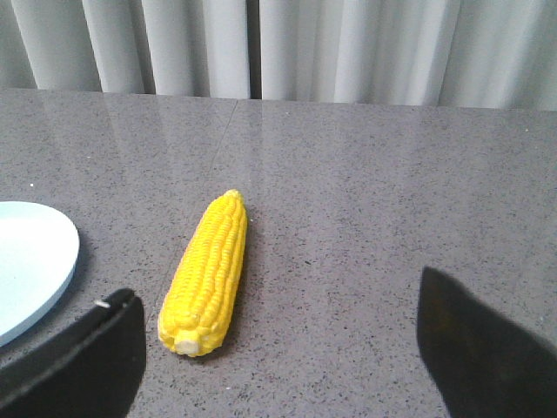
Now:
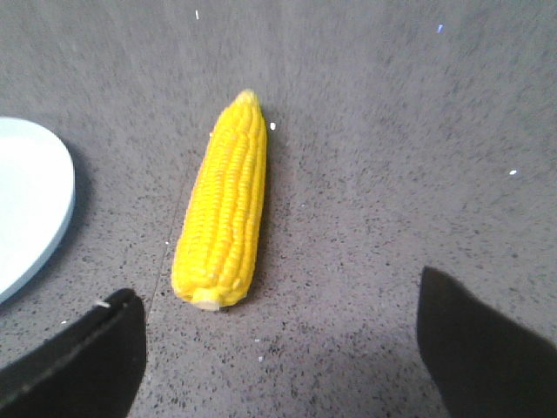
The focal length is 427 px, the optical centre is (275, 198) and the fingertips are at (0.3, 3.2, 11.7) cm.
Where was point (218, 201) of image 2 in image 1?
[204, 260]
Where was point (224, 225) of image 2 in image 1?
[208, 278]
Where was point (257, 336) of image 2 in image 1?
[228, 384]
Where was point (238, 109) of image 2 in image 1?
[224, 199]
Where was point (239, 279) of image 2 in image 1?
[217, 323]
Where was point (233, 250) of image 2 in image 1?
[214, 298]
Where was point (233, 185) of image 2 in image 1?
[218, 250]
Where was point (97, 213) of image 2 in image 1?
[92, 282]
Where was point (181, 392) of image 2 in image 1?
out of view
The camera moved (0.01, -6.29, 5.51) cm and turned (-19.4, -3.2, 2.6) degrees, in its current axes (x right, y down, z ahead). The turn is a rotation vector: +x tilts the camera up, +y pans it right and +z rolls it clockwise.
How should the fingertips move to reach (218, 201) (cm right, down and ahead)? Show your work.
Same point in image 1: (204, 260)
Lens distortion: small
With the camera's turn undone = (204, 260) rotated by (19.4, 3.2, -2.6) degrees = (228, 117)
Parallax in y = 117 − 201 = -84 px
Pixels from centre = 117 − 198 = -81 px
Depth = (focal length × move down − pixels from centre × move ahead) ÷ parallax = (427 × (-6.29) − (-81) × 5.51) ÷ (-84) = (-2685.83 − (-446.31)) ÷ (-84) = -2239.52 ÷ (-84) = 26.7 cm
Right of the camera = (x − centre x) × depth ÷ focal length = (218 − 275) × 26.7 ÷ 427 = -3.6 cm
Down from the camera = (y − centre y) × depth ÷ focal length = (201 − 198) × 26.7 ÷ 427 = 0.2 cm
From the fingertips = (right, down, depth) − fingertips = (-3.6, 0.2, 26.7) − (0.3, 3.2, 11.7) = (-3.9, -3.0, 15.0) cm
Between the fingers? no
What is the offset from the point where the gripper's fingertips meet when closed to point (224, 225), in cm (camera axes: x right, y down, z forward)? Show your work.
Same point in image 1: (208, 278)
Lens distortion: small
With the camera's turn undone = (208, 278) rotated by (19.4, 3.2, -2.6) degrees = (233, 134)
Parallax in y = 134 − 225 = -91 px
Pixels from centre = 134 − 198 = -64 px
Depth = (focal length × move down − pixels from centre × move ahead) ÷ parallax = (427 × (-6.29) − (-64) × 5.51) ÷ (-91) = (-2685.83 − (-352.64)) ÷ (-91) = -2333.19 ÷ (-91) = 25.6 cm
Right of the camera = (x − centre x) × depth ÷ focal length = (224 − 275) × 25.6 ÷ 427 = -3.1 cm
Down from the camera = (y − centre y) × depth ÷ focal length = (225 − 198) × 25.6 ÷ 427 = 1.6 cm
From the fingertips = (right, down, depth) − fingertips = (-3.1, 1.6, 25.6) − (0.3, 3.2, 11.7) = (-3.4, -1.6, 13.9) cm
Between the fingers? no
